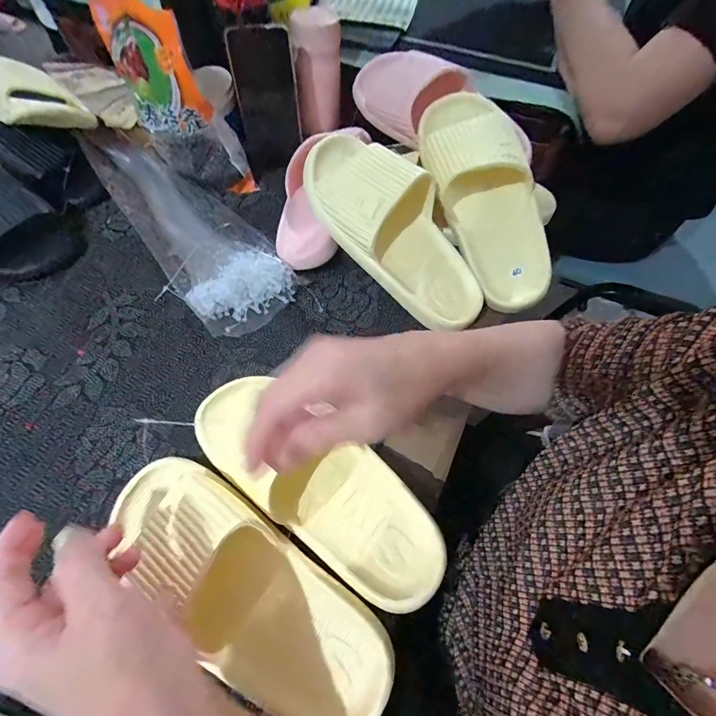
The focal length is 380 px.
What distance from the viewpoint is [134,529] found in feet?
1.034

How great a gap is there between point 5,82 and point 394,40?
522 mm

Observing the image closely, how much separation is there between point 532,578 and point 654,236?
0.705 metres

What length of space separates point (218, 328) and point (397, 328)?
20.0 centimetres

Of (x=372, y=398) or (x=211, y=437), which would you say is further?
(x=211, y=437)

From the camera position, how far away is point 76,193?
1.689 ft

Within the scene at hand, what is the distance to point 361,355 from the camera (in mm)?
209

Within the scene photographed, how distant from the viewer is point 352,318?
0.445 meters

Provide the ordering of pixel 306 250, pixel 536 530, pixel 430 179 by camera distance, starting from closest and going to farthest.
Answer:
pixel 536 530 → pixel 430 179 → pixel 306 250

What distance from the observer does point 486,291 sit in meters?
0.437

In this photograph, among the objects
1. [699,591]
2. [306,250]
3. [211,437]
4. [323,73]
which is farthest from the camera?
[323,73]

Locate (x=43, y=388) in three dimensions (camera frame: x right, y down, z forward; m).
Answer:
(-0.325, 0.031, 0.394)

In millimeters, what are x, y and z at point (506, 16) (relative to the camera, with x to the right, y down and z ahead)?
(262, -604, 675)

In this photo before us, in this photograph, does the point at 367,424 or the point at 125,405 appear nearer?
the point at 367,424

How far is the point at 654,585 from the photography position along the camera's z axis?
190 millimetres

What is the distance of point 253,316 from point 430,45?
508mm

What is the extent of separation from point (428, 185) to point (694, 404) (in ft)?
1.022

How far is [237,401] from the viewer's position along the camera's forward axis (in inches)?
14.54

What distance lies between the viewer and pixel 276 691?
0.846 feet

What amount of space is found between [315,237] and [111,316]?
0.252 metres

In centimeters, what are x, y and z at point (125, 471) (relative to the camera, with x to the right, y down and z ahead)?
(-21.2, 10.4, 34.9)

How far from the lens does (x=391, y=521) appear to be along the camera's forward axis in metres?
0.311

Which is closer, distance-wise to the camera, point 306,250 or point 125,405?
point 125,405
